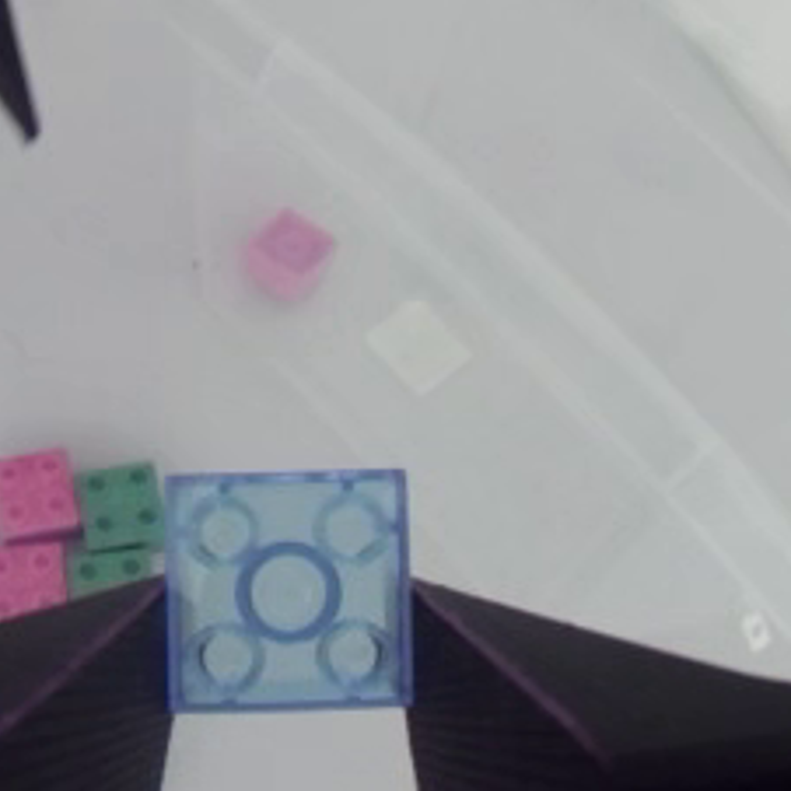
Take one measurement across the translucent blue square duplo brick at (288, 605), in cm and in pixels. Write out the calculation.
Physical size ~ 2.9 cm
Edge pixels: (286, 475), (291, 710)
Size in the image = sqrt((291 - 286)**2 + (710 - 475)**2) = 235 px
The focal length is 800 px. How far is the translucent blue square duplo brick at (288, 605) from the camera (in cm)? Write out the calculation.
Distance = focal length * physical size / size in the image = 800 * 2.9 / 235 = 9.9 cm
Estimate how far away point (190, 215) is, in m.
0.385
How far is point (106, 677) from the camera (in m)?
0.069
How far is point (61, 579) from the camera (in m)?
0.272
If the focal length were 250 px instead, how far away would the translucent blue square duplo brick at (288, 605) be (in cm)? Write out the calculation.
Distance = focal length * physical size / size in the image = 250 * 2.9 / 235 = 3.1 cm
